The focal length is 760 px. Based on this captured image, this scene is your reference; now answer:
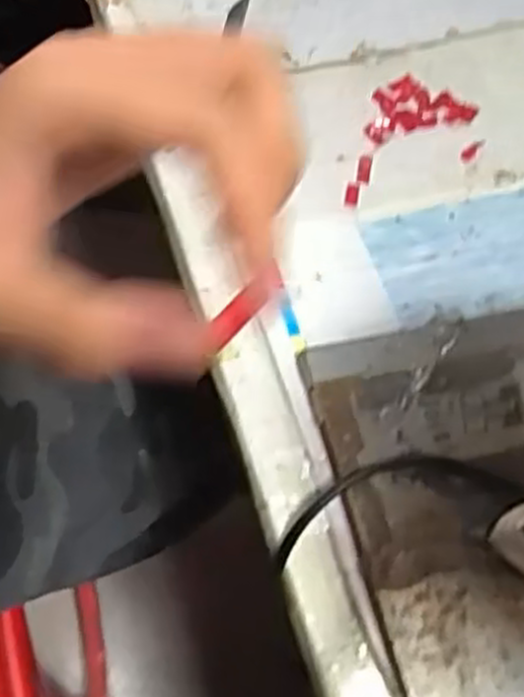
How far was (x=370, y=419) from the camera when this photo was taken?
0.960 feet

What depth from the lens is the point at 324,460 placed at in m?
0.30

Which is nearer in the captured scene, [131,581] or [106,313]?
[106,313]

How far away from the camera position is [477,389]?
30.2cm

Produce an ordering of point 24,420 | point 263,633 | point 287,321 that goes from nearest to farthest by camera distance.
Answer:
point 287,321
point 24,420
point 263,633

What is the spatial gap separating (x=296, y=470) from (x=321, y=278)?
0.08 metres

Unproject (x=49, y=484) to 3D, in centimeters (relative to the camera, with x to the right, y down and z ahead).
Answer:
(-13.1, 8.1, 47.8)

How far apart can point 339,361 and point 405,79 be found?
0.15m

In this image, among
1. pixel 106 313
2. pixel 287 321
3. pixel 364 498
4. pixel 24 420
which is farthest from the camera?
pixel 24 420

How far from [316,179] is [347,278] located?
51 mm

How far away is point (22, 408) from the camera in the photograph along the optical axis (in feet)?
1.56

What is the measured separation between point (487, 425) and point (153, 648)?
74.6 centimetres

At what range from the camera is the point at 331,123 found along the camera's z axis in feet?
1.15

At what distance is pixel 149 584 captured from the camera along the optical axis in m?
0.95

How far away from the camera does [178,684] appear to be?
940 millimetres

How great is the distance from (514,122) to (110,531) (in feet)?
1.15

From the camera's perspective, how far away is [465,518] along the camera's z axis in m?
0.29

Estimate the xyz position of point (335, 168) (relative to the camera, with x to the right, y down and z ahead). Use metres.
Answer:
(0.033, -0.082, 0.344)

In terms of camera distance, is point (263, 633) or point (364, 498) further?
point (263, 633)

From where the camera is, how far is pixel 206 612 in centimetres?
94.4

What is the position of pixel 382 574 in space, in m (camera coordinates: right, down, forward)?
(0.036, 0.070, 0.275)

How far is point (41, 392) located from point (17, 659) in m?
0.19
